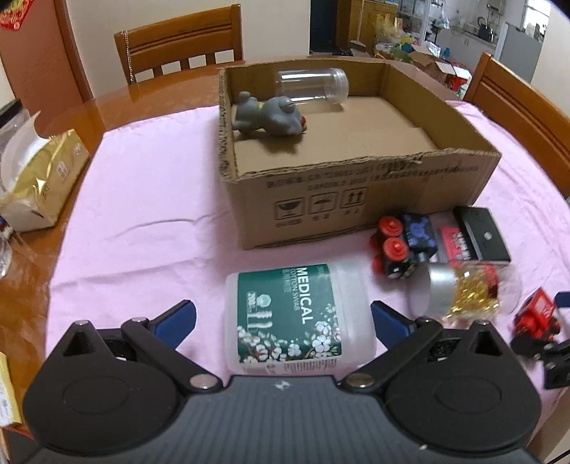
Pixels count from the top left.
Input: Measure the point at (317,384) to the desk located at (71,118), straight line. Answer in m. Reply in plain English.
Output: The point at (317,384) and the desk located at (71,118) are 0.679m apart.
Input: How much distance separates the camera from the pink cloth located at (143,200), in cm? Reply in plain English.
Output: The pink cloth located at (143,200) has a depth from the camera of 24.6cm.
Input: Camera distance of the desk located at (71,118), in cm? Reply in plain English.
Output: Relative to the camera, the desk located at (71,118) sits at a depth of 41.3cm.
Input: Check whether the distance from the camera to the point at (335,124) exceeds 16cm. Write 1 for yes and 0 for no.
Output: 1
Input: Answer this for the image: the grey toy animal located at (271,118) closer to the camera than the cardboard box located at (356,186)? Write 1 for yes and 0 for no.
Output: 0
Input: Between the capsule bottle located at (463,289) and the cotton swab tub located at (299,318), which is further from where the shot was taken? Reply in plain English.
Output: Between the capsule bottle located at (463,289) and the cotton swab tub located at (299,318), the one that lies farther from the camera is the capsule bottle.
